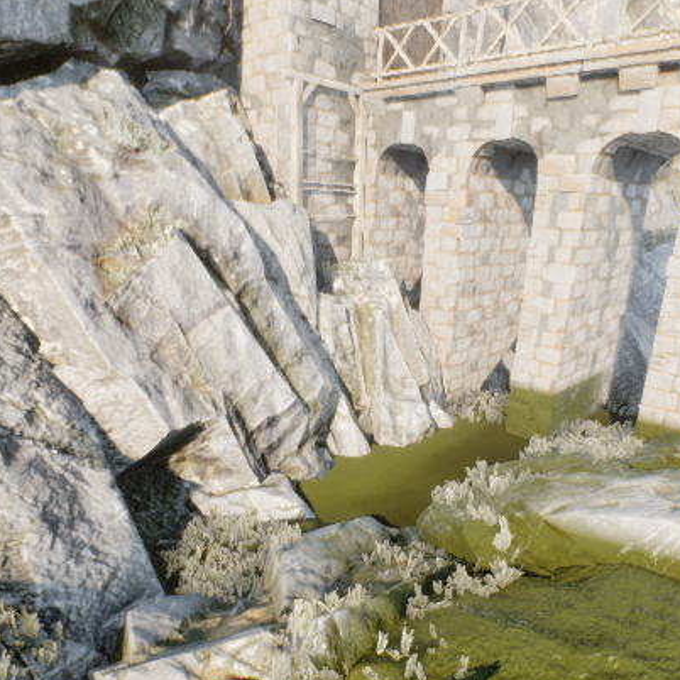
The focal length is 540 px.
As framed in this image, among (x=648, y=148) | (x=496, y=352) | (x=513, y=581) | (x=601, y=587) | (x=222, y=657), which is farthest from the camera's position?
(x=496, y=352)

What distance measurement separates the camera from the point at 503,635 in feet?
18.9

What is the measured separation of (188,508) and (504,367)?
10439 millimetres

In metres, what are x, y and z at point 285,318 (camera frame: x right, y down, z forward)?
(-1.10, -0.38, 11.37)

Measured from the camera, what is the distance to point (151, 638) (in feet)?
21.7

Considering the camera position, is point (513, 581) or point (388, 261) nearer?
point (513, 581)

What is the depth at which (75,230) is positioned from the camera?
941 centimetres

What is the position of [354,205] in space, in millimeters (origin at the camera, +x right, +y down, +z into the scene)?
(457, -3737, 15793)

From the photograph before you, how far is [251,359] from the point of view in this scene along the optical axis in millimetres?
10401

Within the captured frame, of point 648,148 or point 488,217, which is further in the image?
point 488,217

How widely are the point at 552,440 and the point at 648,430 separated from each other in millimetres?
2306

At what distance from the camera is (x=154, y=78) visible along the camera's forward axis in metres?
13.4

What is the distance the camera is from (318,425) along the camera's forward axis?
11676 millimetres

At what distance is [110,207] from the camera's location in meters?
10.1

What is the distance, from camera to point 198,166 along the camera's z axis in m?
12.1

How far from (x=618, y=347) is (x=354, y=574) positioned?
1108cm

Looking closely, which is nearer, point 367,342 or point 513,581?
point 513,581

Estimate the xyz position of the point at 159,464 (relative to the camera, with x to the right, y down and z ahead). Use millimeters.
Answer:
(-3195, 2262, 9729)

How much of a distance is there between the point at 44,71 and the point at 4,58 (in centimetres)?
93

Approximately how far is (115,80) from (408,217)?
8.54m

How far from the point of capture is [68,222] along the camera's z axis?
30.8 feet

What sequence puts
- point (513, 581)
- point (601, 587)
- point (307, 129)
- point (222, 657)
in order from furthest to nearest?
point (307, 129) → point (513, 581) → point (601, 587) → point (222, 657)

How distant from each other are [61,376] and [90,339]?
2.44ft
